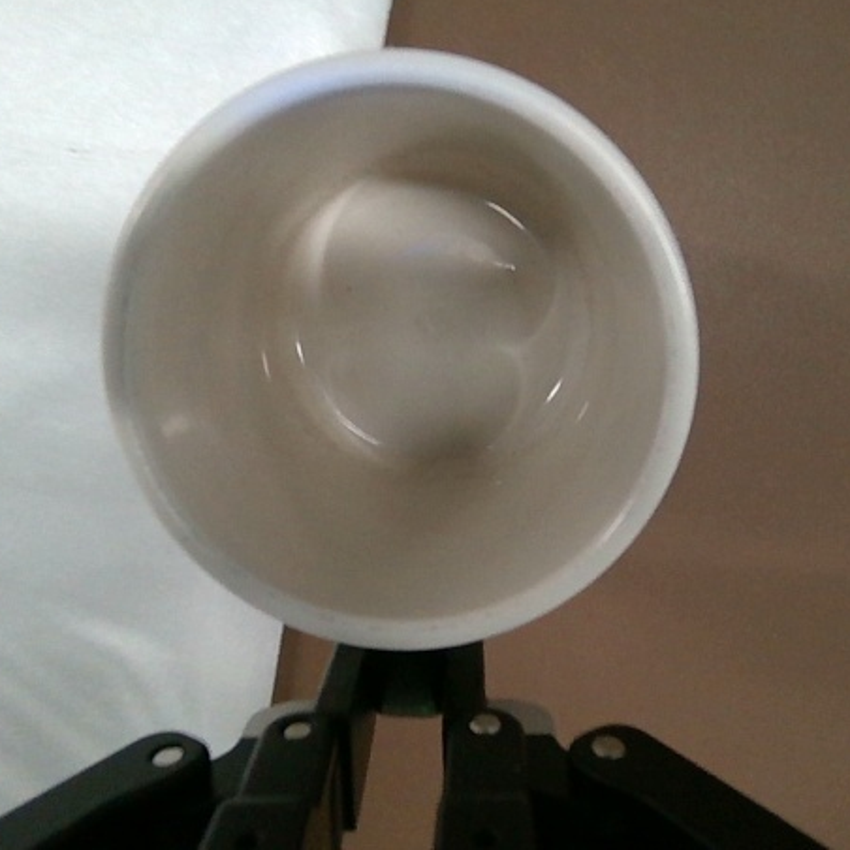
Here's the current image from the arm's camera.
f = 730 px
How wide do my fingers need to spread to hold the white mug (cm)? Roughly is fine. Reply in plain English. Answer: Maybe 10 cm.
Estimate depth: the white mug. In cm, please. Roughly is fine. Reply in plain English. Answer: The depth is 19 cm.
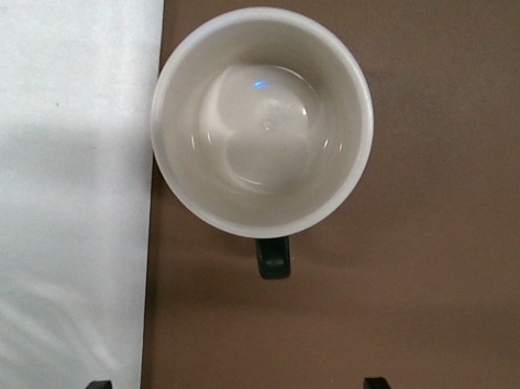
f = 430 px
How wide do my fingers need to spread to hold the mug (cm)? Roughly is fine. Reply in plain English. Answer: Maybe 10 cm.
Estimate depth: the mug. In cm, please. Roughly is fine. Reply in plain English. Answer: The depth is 26 cm.
